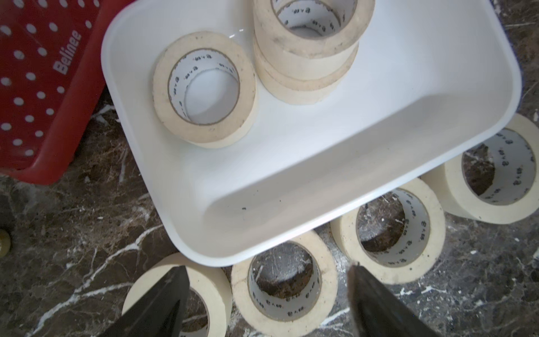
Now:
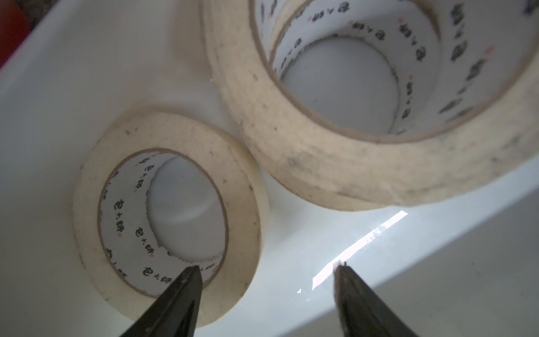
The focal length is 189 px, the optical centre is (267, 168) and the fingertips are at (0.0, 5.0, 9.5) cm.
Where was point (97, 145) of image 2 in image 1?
[177, 41]
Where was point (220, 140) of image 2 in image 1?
[243, 51]
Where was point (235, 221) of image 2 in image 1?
[243, 89]
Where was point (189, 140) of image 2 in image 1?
[228, 47]
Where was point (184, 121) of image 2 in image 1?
[227, 39]
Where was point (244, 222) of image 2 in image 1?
[248, 90]
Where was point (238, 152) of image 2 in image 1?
[250, 59]
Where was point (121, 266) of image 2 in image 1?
[175, 107]
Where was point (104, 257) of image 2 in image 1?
[168, 98]
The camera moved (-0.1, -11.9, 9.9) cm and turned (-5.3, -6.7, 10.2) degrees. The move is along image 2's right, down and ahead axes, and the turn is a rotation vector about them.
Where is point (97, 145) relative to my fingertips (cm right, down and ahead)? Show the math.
Match in image 1: (177, 41)
Lens distortion: small, but non-square pixels can throw off triangulation
Depth: about 10.5 cm
Right of the camera = (x - centre x) * depth / focal length = (97 - 267) * 10.5 / 189 = -9.4 cm
Down from the camera = (y - centre y) * depth / focal length = (145 - 168) * 10.5 / 189 = -1.3 cm
From the fingertips = (right, down, depth) - fingertips = (-9.4, -1.3, 10.5) - (0.0, 5.0, 9.5) = (-9.4, -6.3, 1.0) cm
Between the fingers? no
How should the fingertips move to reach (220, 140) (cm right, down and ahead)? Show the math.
Match in image 1: (243, 51)
Lens distortion: small, but non-square pixels can throw off triangulation
Depth: about 9.6 cm
Right of the camera = (x - centre x) * depth / focal length = (220 - 267) * 9.6 / 189 = -2.4 cm
Down from the camera = (y - centre y) * depth / focal length = (140 - 168) * 9.6 / 189 = -1.4 cm
From the fingertips = (right, down, depth) - fingertips = (-2.4, -1.4, 9.6) - (0.0, 5.0, 9.5) = (-2.4, -6.4, 0.1) cm
Between the fingers? no
